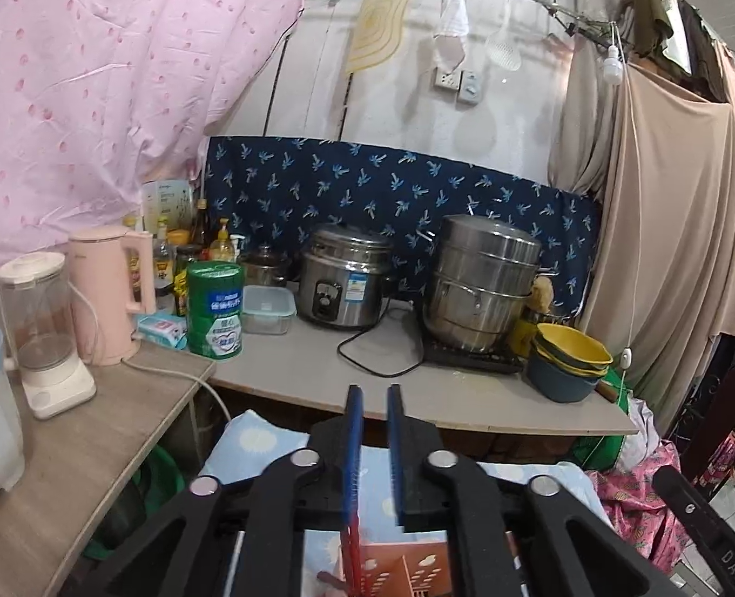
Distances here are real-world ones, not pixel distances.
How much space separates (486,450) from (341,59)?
1371mm

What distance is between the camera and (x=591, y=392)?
0.715 m

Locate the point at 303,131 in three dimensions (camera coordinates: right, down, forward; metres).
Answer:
(-0.232, -0.604, 1.083)

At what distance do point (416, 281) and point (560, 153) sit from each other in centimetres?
76.1

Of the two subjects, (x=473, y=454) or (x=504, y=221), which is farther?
(x=504, y=221)

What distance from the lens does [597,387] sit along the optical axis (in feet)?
2.619

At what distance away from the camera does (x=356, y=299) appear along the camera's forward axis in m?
0.865

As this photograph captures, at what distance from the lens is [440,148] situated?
1.091m

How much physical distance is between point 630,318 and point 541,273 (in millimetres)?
476

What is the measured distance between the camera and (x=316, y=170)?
1.029 metres

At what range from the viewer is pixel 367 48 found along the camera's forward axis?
31.47 inches

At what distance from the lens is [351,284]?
84.3cm

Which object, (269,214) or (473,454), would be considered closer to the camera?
(473,454)

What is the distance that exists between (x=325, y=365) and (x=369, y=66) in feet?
2.734

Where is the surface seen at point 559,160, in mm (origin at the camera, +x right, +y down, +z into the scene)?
(728, -534, 1034)

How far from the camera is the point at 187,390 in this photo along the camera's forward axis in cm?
49.2

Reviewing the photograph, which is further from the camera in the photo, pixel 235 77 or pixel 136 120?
pixel 235 77

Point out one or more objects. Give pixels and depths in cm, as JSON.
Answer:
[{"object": "red chopstick", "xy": [353, 550], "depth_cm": 20.7}]
